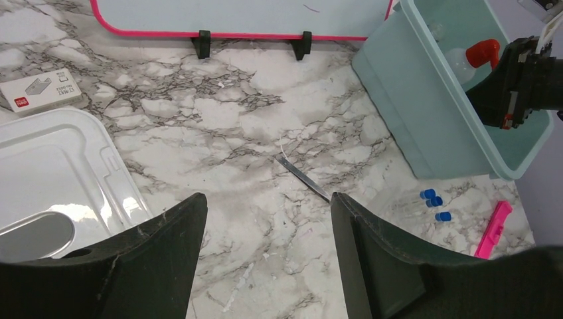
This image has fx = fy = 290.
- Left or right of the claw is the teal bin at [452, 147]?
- right
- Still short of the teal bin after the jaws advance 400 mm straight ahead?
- nope
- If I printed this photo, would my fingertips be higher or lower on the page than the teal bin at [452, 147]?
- lower
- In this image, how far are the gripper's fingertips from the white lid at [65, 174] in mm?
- roughly 228 mm
